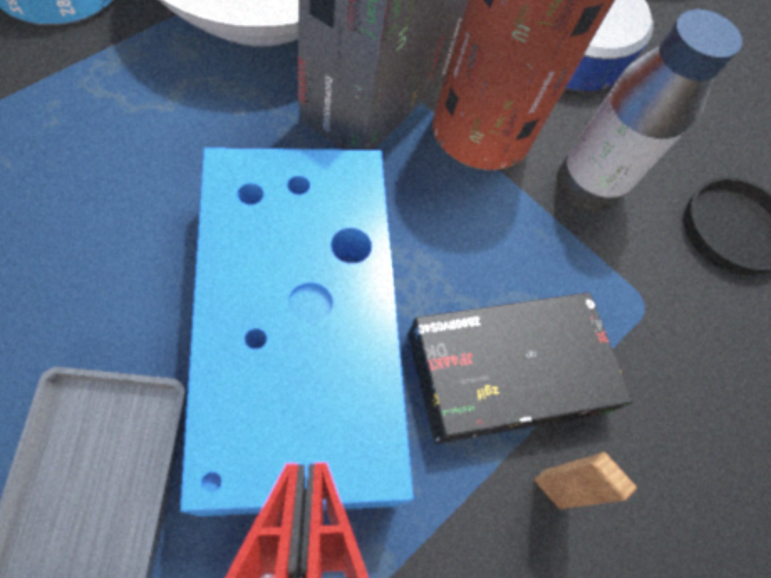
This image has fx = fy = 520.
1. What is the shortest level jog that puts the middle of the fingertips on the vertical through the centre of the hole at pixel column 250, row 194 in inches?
6 inches
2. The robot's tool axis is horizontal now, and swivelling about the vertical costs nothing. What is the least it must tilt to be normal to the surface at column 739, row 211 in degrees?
90°
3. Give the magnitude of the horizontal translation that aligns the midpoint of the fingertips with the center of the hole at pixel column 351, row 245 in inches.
5 inches
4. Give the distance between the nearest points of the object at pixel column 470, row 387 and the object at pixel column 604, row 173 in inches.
3 inches
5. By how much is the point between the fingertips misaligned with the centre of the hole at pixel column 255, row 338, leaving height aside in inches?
3 inches
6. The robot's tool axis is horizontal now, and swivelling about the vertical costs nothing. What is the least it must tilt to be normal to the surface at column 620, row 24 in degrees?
90°
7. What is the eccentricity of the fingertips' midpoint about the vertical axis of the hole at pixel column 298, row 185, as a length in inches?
6 inches
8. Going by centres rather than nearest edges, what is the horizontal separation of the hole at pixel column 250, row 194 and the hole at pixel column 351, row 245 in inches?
2 inches
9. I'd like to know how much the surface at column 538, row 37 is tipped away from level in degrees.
90°
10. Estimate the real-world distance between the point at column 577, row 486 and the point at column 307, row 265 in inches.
6 inches
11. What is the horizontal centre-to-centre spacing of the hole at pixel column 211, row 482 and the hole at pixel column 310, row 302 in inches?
3 inches
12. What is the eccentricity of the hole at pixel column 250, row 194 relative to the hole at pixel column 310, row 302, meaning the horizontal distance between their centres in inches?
3 inches
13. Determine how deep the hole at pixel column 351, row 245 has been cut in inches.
1 inch
